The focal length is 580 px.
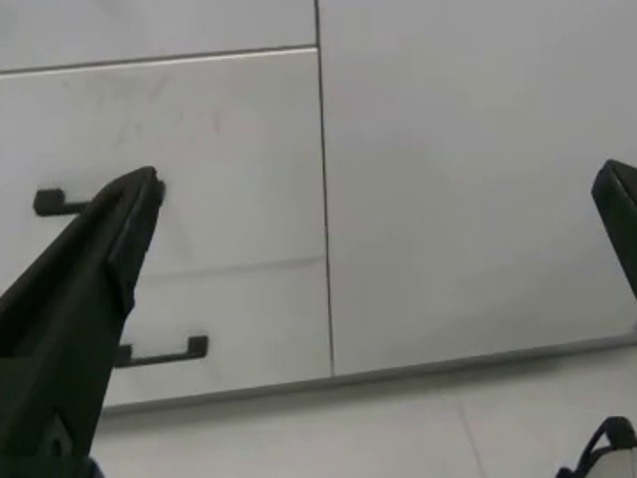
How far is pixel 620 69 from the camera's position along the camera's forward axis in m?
0.456

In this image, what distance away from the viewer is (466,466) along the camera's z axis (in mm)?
728

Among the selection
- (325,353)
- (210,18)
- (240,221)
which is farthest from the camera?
(325,353)

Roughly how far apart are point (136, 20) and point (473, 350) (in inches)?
20.23

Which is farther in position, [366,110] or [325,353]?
[325,353]

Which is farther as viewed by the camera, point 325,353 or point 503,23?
point 325,353

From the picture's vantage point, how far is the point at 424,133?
0.475 m

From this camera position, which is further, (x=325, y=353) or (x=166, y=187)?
(x=325, y=353)

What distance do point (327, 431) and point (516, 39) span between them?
53.2cm

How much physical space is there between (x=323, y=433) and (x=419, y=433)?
0.123m

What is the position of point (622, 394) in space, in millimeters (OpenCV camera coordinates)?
(409, 210, 771)

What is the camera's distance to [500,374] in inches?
31.17

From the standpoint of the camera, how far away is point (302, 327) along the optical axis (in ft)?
2.062

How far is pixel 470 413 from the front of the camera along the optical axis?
2.503 feet

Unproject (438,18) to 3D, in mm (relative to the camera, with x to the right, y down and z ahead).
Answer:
(86, -159, 410)

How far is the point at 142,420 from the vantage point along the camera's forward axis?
76.7 centimetres

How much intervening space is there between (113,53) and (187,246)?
0.187 metres

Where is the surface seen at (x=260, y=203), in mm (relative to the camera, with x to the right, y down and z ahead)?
(-51, -31, 506)

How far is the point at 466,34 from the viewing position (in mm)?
420

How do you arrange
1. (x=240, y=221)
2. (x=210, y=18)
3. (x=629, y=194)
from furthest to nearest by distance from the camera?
(x=240, y=221), (x=210, y=18), (x=629, y=194)

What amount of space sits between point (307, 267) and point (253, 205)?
94 millimetres

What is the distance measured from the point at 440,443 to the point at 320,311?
27.4 centimetres

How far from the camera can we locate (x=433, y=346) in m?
0.678
